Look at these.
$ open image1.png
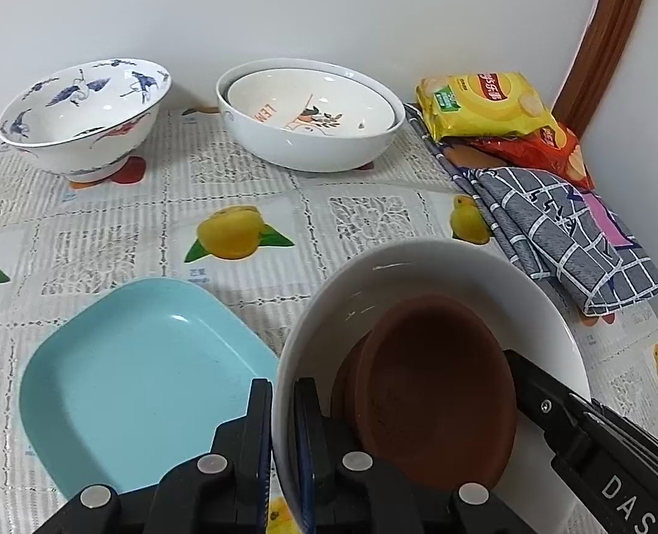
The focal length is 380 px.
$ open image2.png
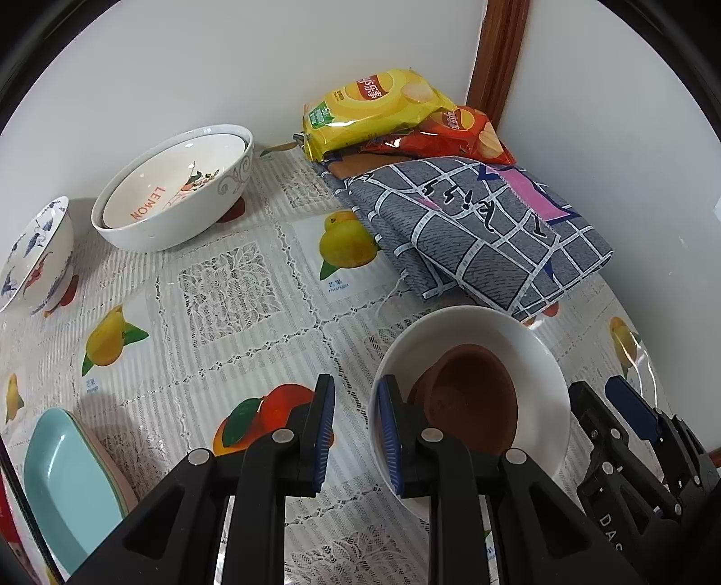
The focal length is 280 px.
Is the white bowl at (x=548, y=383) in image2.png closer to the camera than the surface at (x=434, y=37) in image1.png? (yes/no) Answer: Yes.
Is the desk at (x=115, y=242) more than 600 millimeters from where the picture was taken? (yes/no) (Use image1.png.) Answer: No.
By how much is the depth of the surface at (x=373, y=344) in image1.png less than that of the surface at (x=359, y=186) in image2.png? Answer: 117 millimeters.
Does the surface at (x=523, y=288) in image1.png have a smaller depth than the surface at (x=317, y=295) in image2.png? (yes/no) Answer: Yes.
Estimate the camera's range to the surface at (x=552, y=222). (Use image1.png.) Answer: 323 millimeters.
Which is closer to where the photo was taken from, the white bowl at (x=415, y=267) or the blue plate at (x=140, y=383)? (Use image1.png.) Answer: The white bowl.
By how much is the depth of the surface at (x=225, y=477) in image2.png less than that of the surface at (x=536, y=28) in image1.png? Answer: 393 millimeters.
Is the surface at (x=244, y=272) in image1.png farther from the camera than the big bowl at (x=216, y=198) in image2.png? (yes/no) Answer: Yes.
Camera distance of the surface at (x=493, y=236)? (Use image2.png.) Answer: 224 millimeters.
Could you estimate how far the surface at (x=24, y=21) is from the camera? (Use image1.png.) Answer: 246 millimeters.
